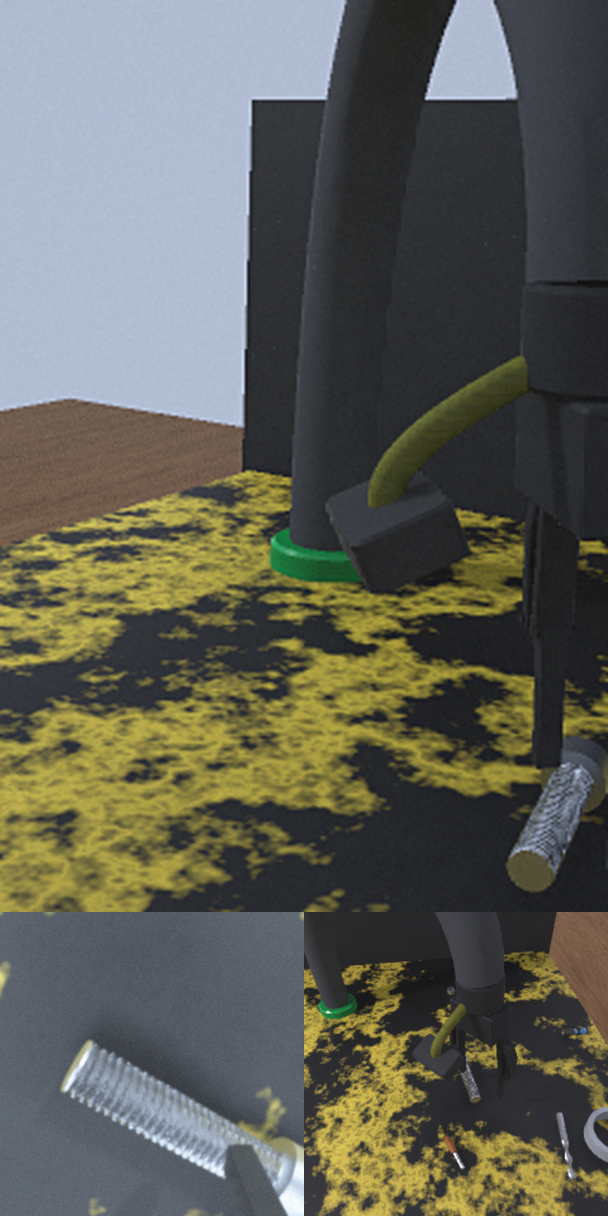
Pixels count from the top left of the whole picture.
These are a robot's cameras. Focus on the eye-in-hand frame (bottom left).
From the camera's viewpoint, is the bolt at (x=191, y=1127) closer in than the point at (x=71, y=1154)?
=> Yes
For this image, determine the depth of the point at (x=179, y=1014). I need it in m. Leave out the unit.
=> 0.148
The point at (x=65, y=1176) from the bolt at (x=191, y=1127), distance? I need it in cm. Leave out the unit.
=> 6.7
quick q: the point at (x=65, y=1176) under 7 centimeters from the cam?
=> No
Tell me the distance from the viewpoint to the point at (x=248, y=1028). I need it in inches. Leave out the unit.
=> 6.0
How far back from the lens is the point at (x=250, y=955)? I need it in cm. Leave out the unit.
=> 14.1
